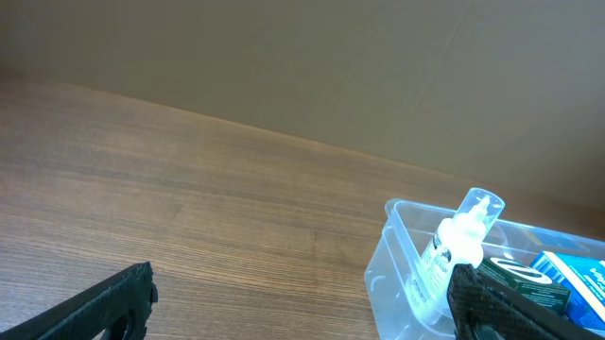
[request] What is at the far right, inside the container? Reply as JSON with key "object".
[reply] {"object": "blue and white box"}
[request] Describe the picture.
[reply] A clear plastic bin holding a white bottle and some packaged items sits on a brown wood-grain surface, with dark gripper fingers at the bottom edge.
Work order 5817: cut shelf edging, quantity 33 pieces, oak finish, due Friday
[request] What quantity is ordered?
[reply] The work order asks for 33 pieces.
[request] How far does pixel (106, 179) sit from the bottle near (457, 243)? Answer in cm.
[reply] around 38 cm
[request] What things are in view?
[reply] Clear bin, white bottle, dark green item, blue and white box, wood-grain surface, gripper fingers
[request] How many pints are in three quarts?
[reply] Six pints
